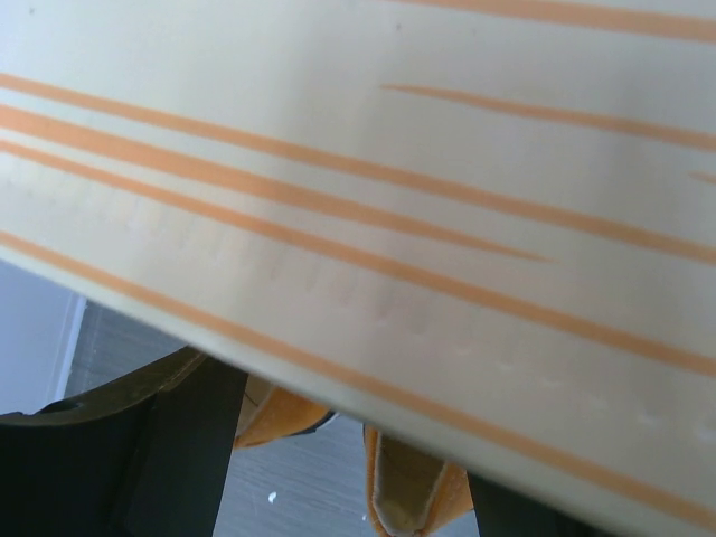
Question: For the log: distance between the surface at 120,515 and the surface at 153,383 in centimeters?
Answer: 2.4cm.

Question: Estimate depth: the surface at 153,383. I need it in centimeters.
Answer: 8.8cm.

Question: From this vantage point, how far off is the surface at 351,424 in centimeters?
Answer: 36.0cm.

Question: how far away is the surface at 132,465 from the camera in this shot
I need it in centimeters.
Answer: 7.2cm.

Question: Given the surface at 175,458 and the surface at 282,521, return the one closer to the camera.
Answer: The surface at 175,458.

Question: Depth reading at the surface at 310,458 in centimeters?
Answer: 36.5cm.

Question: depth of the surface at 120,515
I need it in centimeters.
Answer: 7.2cm.

